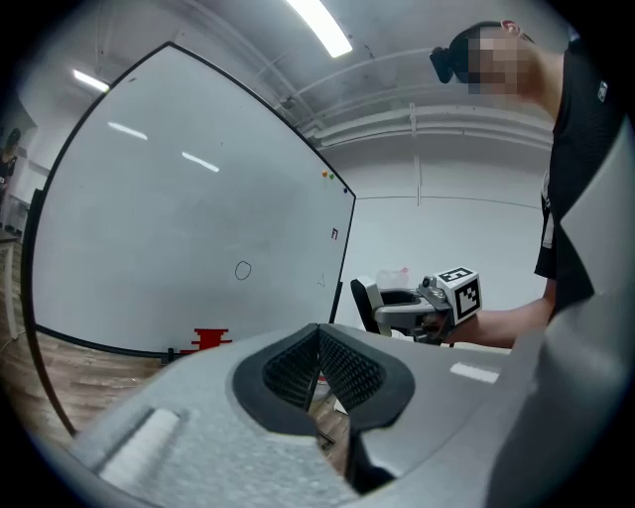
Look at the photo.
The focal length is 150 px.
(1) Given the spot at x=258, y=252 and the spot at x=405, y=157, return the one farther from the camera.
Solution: the spot at x=405, y=157
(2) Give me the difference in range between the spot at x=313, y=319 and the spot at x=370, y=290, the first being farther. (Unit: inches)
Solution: 19.6 inches
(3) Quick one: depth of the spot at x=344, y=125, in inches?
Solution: 58.3 inches
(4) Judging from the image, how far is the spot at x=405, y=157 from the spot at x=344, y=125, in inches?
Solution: 33.2 inches
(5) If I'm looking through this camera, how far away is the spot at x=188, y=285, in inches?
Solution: 12.5 inches
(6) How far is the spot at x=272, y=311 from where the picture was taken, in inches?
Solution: 20.9 inches
